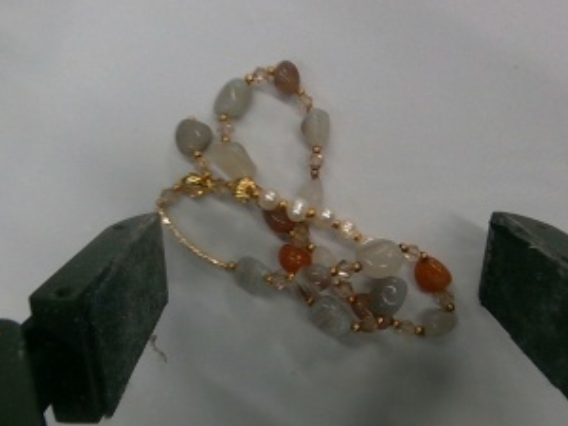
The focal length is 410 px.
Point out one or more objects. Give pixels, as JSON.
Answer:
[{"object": "beaded bracelet", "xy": [307, 243]}]

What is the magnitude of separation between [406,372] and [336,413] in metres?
0.02

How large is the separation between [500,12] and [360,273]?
7.8cm

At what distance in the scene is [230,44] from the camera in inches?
4.39

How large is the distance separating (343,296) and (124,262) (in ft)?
0.17

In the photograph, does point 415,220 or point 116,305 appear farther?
point 415,220

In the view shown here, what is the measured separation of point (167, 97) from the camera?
0.366 ft

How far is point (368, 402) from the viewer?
0.10m

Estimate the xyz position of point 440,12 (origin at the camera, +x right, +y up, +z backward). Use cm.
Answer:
(4.2, 5.3, -10.8)

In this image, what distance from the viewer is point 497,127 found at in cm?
10.6

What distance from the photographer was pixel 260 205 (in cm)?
10.3

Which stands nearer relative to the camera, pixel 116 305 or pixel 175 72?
pixel 116 305

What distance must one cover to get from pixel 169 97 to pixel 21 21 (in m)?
0.05

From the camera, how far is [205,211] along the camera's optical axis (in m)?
0.11

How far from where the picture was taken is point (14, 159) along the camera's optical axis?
11.3 centimetres

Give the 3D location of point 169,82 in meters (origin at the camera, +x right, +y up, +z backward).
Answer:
(-0.031, 0.035, -0.112)

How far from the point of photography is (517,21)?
10.7 centimetres

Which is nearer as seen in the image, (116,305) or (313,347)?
(116,305)
